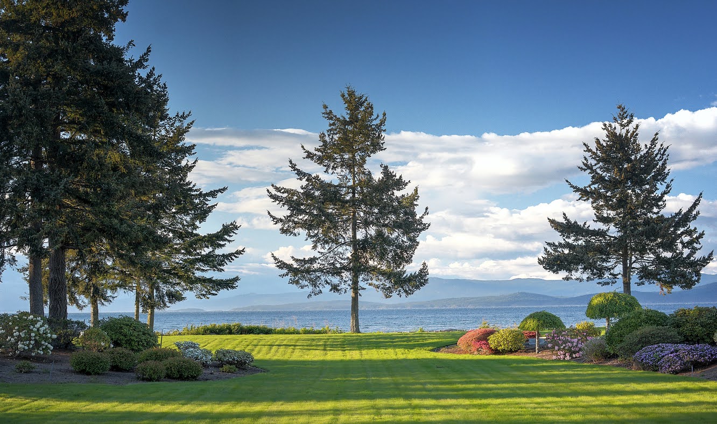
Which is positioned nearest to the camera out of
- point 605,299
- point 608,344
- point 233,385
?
point 233,385

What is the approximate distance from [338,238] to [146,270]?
50.3 feet

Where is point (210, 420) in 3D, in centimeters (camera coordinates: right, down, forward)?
(-275, 388, 910)

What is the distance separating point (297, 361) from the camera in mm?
19797

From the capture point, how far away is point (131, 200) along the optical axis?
19.0 meters

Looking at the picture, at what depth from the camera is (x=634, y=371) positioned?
1380 cm

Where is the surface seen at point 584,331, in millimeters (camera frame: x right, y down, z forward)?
(9066, 4797, 19594)

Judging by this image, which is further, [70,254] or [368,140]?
[368,140]

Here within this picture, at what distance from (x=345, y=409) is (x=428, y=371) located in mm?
6164

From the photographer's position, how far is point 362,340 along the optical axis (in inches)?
1070

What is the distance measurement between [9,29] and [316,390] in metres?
16.5

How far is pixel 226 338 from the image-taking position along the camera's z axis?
27969 mm

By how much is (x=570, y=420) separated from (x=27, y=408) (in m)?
10.3

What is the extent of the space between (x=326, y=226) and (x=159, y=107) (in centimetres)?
1337

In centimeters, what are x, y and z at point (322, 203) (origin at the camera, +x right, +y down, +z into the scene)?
(-237, -58, 3186)

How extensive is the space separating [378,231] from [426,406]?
843 inches

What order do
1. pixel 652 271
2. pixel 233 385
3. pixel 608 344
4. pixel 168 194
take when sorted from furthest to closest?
pixel 652 271 > pixel 168 194 > pixel 608 344 > pixel 233 385

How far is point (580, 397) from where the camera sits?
35.8ft

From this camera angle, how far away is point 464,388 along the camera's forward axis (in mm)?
12328

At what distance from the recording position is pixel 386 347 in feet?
80.9

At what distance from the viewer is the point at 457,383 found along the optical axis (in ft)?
42.9

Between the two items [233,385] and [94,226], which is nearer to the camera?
[233,385]

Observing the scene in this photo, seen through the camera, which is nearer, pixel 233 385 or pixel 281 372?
pixel 233 385
